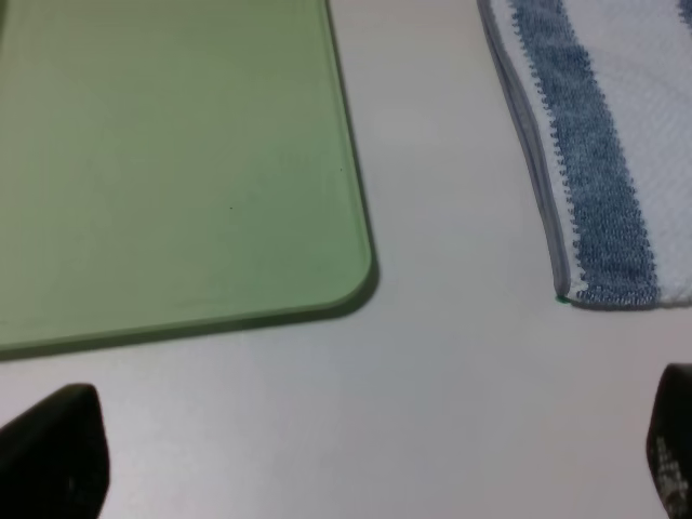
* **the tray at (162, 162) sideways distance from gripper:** 130mm left
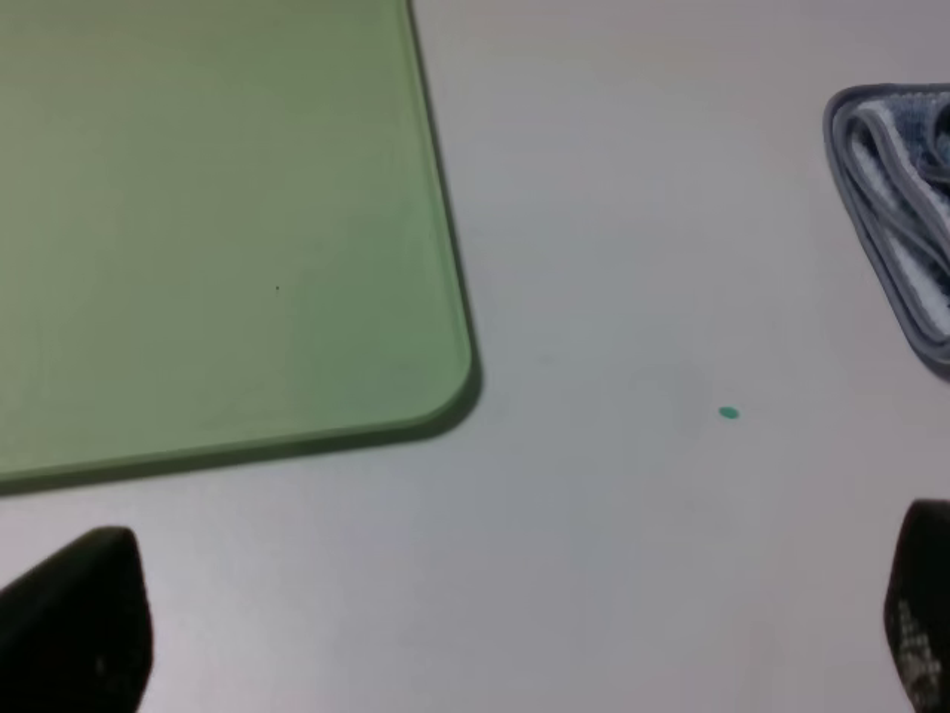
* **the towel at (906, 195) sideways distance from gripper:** 194mm right
